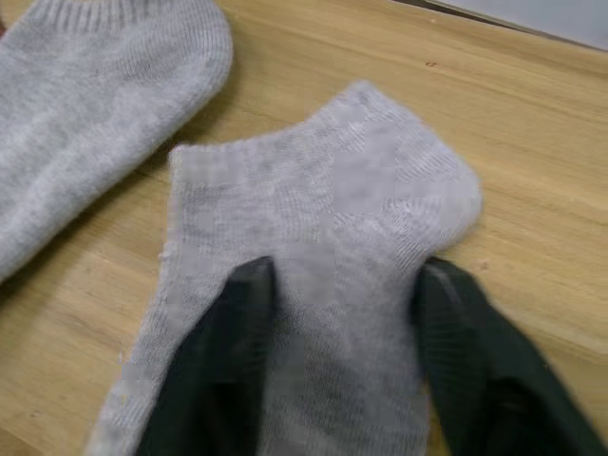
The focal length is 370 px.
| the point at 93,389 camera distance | 10 centimetres |
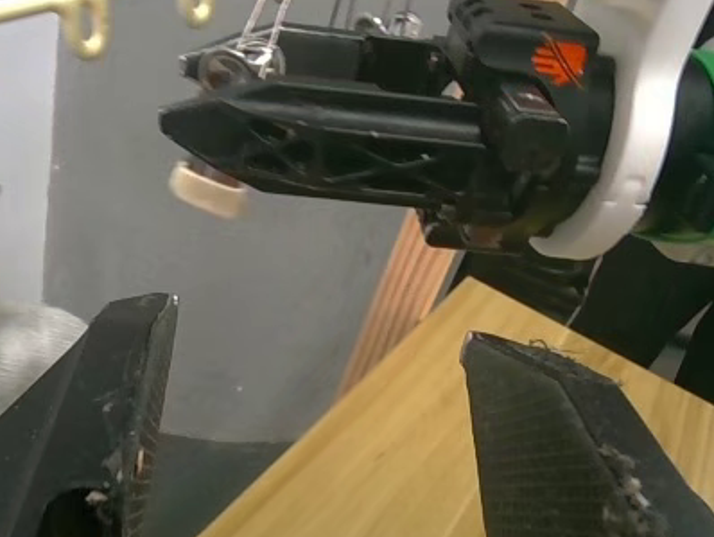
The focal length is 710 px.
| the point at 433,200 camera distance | 17 centimetres |
